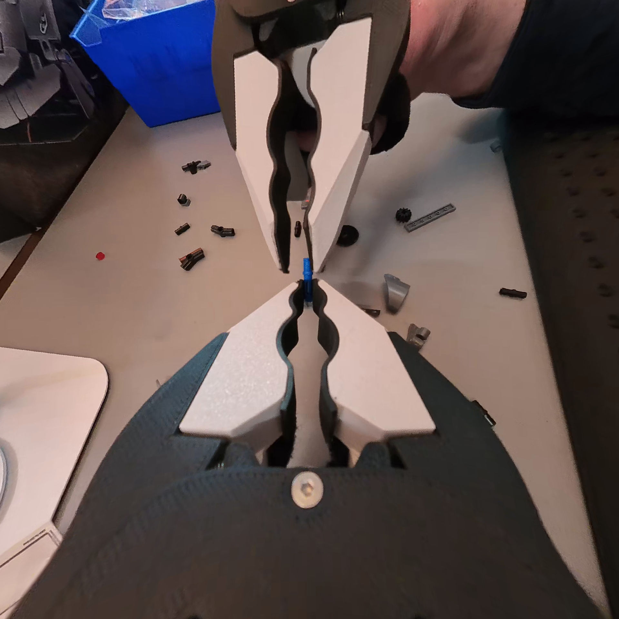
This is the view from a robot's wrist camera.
Operator: What's the depth of the spot at pixel (181, 251) in this frame, in mm?
Robot: Approx. 266 mm
Operator: Compute the depth of the dark box at pixel (36, 67) in camera coordinates. Answer in mm.
Robot: Approx. 296 mm
Operator: Give me the depth of the blue bin at pixel (157, 63). Answer in mm.
Robot: Approx. 303 mm
